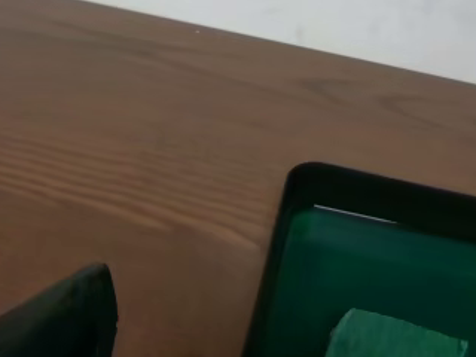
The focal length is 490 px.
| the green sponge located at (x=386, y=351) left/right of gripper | right |
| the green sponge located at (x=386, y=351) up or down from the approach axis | down |
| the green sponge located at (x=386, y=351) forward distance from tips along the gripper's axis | 92 millimeters |
